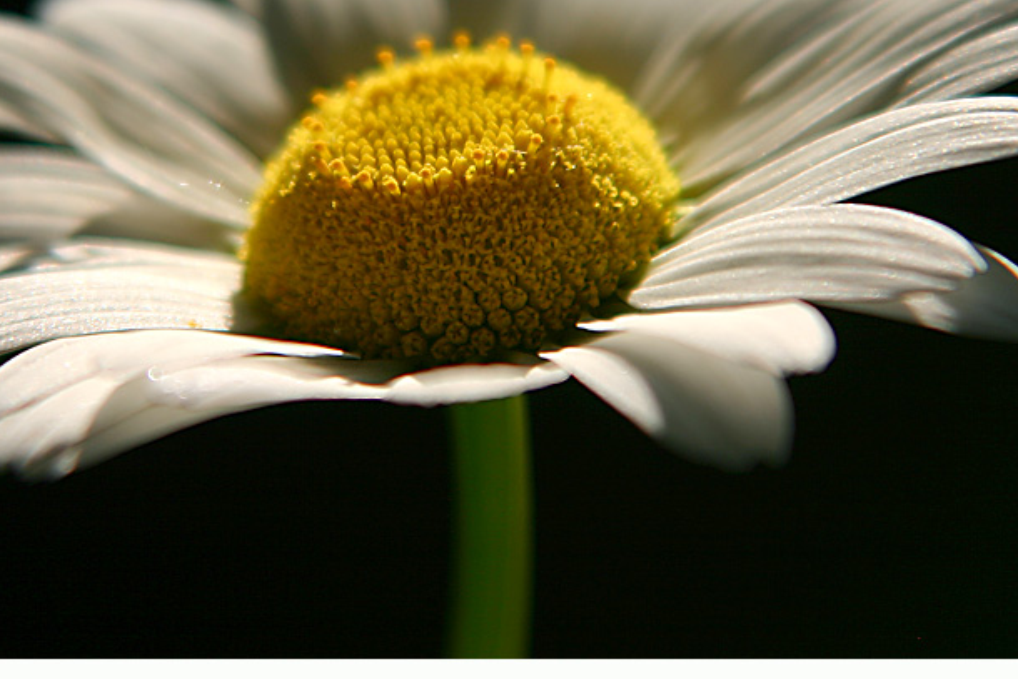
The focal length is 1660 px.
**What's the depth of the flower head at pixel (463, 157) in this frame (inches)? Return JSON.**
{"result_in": 2.6}

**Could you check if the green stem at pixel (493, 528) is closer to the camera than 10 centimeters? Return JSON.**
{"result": true}

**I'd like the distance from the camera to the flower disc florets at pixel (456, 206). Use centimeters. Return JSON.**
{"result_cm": 6.5}

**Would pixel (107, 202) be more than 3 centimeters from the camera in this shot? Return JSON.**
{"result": true}

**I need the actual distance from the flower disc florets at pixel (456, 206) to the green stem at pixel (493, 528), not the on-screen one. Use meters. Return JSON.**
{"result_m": 0.013}

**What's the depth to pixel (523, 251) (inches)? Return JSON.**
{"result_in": 2.5}

